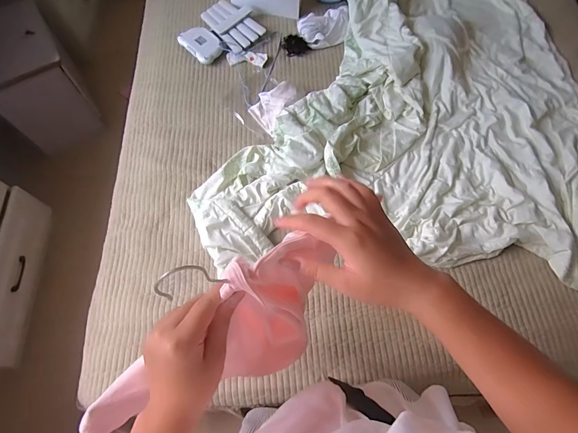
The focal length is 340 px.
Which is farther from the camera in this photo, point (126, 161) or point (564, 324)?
point (126, 161)

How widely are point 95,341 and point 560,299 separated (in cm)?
128.5

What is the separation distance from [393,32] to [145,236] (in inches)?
43.30

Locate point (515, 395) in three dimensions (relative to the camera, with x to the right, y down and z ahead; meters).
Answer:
(0.200, 0.159, 0.305)

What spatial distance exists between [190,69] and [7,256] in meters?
0.95

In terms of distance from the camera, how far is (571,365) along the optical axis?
91.4cm

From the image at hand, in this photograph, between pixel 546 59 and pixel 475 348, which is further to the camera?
pixel 546 59

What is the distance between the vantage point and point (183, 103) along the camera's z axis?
1.23 meters

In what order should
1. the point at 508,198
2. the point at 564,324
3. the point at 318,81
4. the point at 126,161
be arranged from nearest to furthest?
the point at 564,324 → the point at 508,198 → the point at 126,161 → the point at 318,81

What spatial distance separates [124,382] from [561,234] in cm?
113.7

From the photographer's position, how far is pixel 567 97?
4.033 feet

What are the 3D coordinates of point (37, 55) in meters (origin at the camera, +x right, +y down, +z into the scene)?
(-1.045, -0.670, 1.432)

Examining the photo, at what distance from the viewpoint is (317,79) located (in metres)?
1.29

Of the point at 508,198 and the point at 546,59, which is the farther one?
the point at 546,59

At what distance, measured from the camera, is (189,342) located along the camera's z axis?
28.1 centimetres

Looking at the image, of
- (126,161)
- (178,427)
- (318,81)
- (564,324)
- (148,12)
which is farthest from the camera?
(148,12)

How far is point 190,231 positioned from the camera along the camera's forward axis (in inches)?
41.19

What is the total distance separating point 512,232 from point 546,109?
0.54 meters

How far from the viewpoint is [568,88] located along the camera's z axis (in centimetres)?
124.8

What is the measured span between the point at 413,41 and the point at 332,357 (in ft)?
3.53

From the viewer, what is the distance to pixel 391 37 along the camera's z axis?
123.5 cm

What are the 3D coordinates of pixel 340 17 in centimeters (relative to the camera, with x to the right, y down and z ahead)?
(20.2, -78.8, 136.1)

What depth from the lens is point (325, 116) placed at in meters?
1.14
